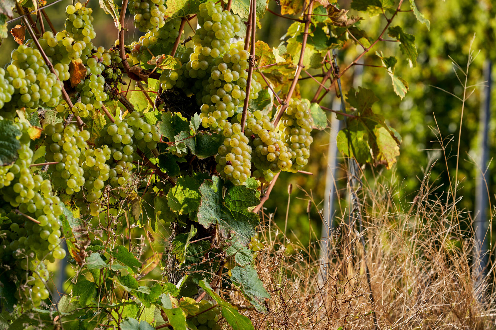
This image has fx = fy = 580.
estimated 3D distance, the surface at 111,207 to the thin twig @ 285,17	41.7 cm
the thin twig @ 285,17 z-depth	93.3 cm
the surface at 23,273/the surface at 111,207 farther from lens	The surface at 111,207
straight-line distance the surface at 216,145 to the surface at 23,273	28.9 cm
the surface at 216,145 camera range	78.3 cm
